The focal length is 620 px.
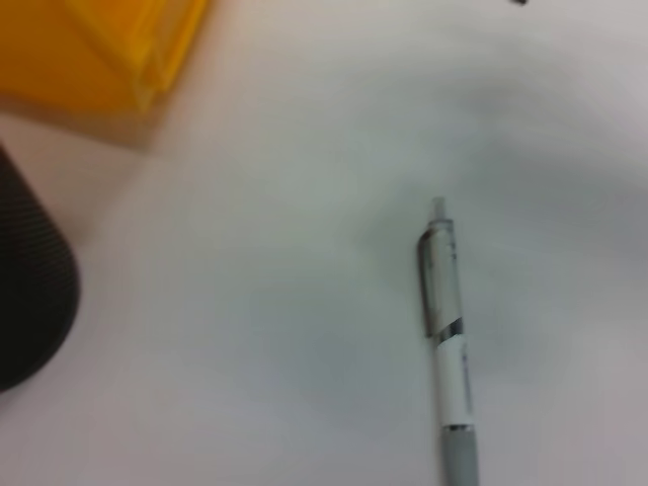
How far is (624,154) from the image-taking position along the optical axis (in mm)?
294

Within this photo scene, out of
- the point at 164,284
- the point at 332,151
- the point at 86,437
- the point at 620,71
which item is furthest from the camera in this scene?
the point at 620,71

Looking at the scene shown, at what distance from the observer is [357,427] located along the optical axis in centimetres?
23.4

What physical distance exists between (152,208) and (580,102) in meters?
0.210

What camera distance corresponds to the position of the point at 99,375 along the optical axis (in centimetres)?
23.4

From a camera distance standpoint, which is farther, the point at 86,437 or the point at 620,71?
the point at 620,71

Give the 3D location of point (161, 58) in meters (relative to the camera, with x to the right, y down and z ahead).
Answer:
(-0.060, -0.073, 0.241)

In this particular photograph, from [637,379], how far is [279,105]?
19.3 cm

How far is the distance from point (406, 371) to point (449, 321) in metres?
0.026

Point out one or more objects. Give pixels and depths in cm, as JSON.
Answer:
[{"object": "silver-and-white pen", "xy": [444, 335], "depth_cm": 24.4}, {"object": "pen holder", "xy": [31, 294], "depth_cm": 20.4}]

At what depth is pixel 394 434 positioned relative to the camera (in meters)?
0.234

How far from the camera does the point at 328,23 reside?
1.022 feet

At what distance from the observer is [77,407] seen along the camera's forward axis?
0.229m

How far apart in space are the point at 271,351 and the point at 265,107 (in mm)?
116

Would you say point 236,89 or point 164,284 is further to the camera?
point 236,89

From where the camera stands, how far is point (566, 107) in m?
0.302

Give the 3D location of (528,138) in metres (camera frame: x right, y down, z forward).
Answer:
(0.099, -0.051, 0.293)

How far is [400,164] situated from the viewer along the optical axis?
0.282 m
